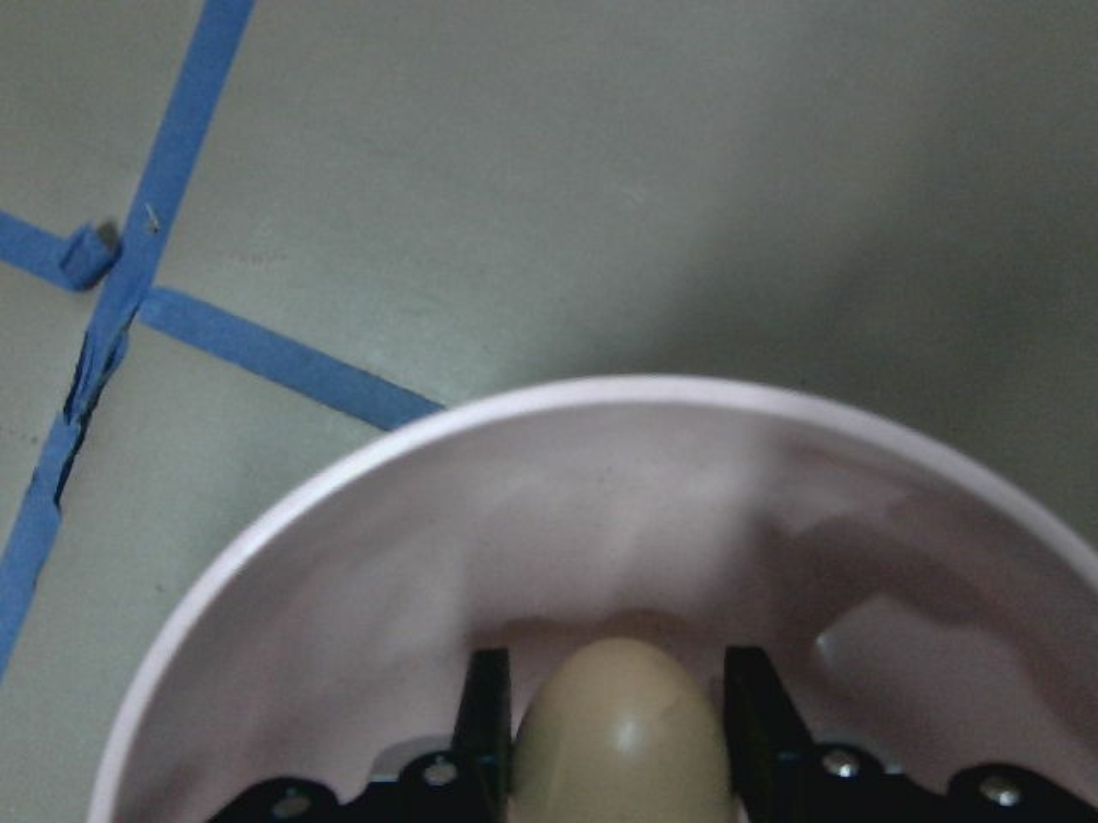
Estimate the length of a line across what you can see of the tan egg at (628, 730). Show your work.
Physical size: about 3.5 cm
Opposite edges: (522, 730), (723, 730)
Size in the image = 723 - 522 = 201 px
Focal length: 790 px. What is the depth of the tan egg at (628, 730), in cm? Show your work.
Distance from the camera = focal length * physical size / size in the image = 790 * 3.5 / 201 = 13.8 cm
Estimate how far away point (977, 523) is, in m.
0.139
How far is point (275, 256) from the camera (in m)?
0.171
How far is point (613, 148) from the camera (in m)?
0.164
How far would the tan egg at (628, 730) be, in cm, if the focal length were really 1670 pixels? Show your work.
Distance from the camera = focal length * physical size / size in the image = 1670 * 3.5 / 201 = 29.1 cm
